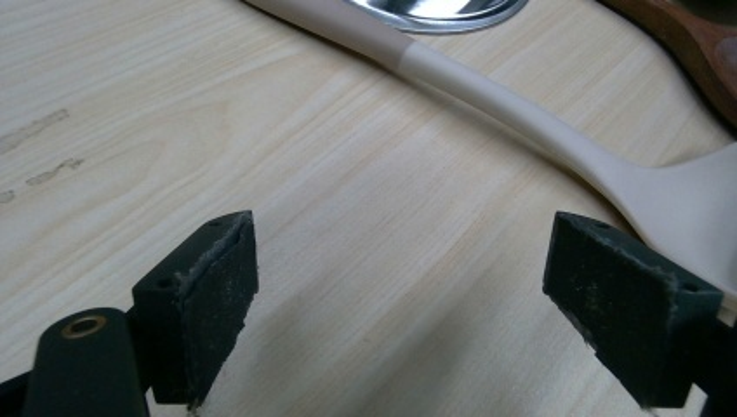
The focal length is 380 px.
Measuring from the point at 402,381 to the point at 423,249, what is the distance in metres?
0.044

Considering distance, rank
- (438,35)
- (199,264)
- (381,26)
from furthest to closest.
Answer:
1. (438,35)
2. (381,26)
3. (199,264)

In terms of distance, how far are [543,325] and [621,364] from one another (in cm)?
5.4

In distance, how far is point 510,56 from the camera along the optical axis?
19.1 centimetres

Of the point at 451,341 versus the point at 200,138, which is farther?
the point at 200,138

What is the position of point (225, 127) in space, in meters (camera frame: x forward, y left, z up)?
(0.154, 0.059, 0.033)

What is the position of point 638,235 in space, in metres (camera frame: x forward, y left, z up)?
(0.145, -0.105, -0.010)

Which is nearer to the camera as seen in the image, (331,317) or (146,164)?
(331,317)

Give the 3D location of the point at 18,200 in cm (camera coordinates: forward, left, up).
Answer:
(13.1, 12.3, 0.3)

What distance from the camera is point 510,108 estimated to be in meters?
0.153

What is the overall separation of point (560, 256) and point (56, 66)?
209 mm

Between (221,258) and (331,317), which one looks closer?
(221,258)

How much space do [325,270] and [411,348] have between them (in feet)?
0.123

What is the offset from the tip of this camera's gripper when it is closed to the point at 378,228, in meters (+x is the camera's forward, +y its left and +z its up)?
(0.024, 0.006, 0.000)

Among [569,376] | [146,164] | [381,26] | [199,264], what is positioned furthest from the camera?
[381,26]

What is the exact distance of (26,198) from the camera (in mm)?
132

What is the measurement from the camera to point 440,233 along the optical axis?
0.139 meters

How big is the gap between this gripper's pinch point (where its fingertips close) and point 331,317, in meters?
0.036

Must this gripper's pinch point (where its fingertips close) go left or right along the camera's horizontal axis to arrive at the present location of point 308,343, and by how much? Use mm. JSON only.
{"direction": "left", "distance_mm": 28}

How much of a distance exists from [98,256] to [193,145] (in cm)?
5.2

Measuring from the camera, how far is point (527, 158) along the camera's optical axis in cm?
15.9

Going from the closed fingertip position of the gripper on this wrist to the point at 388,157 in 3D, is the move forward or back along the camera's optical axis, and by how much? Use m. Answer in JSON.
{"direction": "forward", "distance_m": 0.040}

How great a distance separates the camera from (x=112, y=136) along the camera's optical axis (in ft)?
0.484

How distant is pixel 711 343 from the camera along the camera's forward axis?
62 millimetres

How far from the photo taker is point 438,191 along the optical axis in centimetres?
14.7

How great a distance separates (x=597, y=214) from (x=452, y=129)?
6.7 centimetres

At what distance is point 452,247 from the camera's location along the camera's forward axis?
0.136 meters
